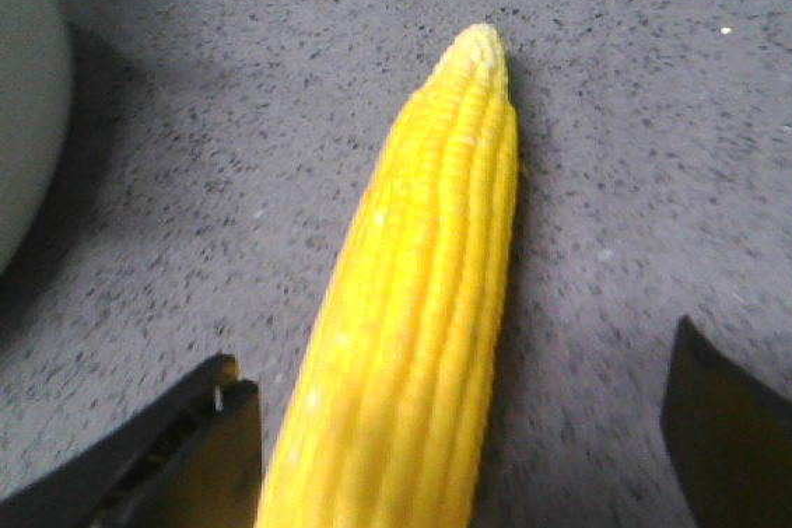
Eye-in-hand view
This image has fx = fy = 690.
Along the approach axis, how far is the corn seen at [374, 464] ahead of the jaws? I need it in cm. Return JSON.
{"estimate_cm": 2.8}

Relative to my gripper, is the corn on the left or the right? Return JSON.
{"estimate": "left"}

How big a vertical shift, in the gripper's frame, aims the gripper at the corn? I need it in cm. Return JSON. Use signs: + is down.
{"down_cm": 3.7}

